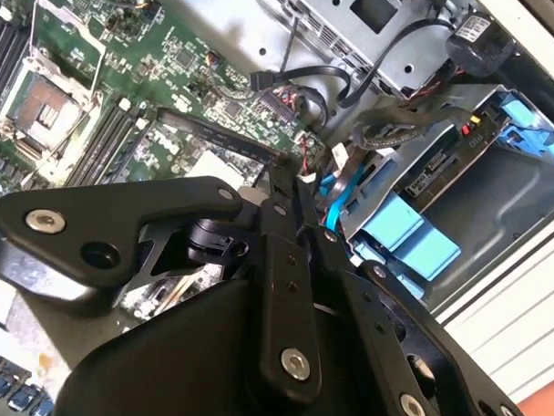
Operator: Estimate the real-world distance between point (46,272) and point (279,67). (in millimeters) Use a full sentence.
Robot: The estimated distance from point (279,67) to point (46,272) is 290 mm.
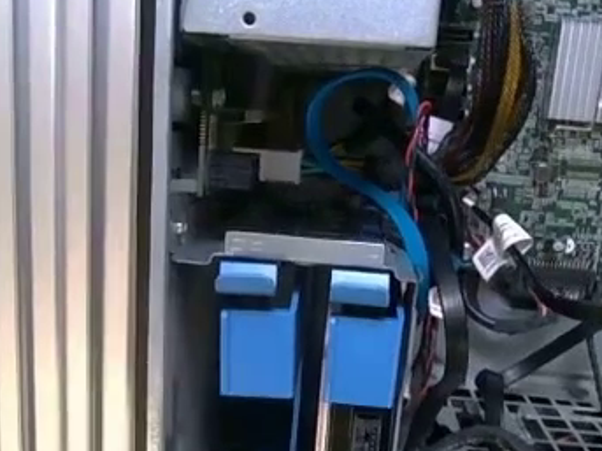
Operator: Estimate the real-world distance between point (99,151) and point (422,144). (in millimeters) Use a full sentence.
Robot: The estimated distance from point (422,144) to point (99,151) is 177 mm.
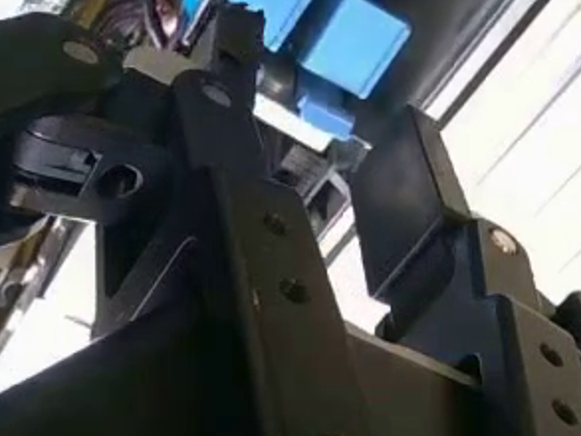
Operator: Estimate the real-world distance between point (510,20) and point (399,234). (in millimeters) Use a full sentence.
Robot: The estimated distance from point (399,234) to point (510,20) is 94 mm.
